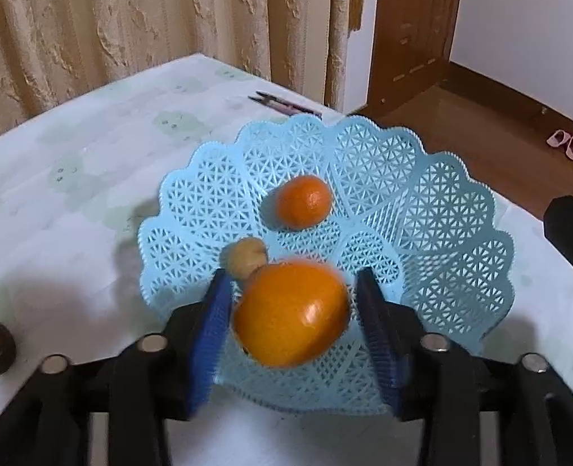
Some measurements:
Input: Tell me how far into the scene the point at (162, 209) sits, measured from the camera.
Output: ~20.1 cm.
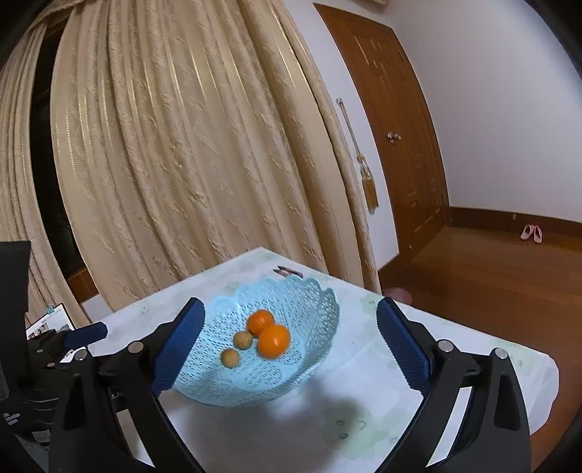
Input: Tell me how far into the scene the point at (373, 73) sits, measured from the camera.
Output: ~122.1 cm.
